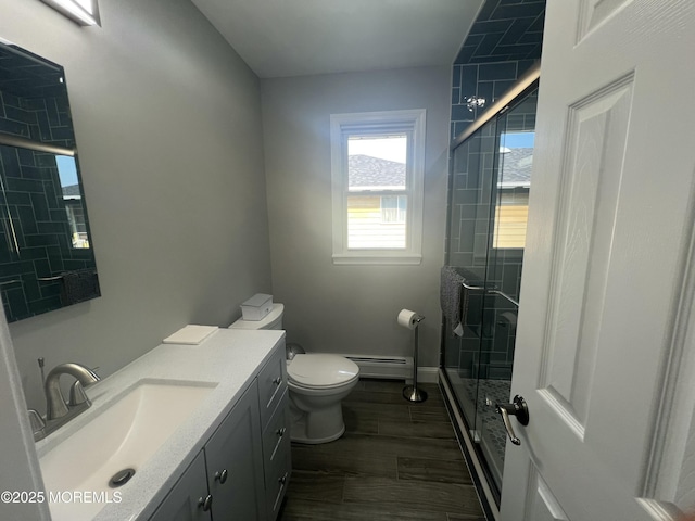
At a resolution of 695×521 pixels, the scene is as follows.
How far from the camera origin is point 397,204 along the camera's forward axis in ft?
7.80

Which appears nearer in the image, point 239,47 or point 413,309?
point 239,47

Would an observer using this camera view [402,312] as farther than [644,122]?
Yes

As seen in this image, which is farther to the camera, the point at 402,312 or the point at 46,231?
the point at 402,312

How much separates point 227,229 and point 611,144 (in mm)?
1799

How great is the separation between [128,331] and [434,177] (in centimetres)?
212

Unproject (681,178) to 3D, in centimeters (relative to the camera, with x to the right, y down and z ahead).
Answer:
(41, -10, 35)

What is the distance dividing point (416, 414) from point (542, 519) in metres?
1.52

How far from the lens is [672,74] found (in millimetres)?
366

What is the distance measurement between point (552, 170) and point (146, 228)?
1.42 metres

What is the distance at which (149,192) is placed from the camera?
122cm

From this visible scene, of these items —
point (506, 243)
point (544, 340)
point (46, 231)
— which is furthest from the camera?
point (506, 243)

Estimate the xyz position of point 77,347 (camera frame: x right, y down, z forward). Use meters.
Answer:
(-0.88, 0.28, 0.94)

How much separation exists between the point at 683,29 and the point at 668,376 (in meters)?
0.43

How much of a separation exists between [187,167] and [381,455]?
1.97 metres

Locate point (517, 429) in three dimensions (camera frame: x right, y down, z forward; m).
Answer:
(0.45, 0.45, 0.77)

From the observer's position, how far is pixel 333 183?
7.63ft

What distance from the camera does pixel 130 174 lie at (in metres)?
1.14

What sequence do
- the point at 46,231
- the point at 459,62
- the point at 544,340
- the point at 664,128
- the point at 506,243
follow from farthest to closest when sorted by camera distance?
the point at 459,62 > the point at 506,243 > the point at 46,231 > the point at 544,340 > the point at 664,128

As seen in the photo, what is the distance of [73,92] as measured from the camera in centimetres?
93

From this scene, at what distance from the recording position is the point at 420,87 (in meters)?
2.14

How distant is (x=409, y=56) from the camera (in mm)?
1994

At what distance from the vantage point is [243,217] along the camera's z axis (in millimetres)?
2027
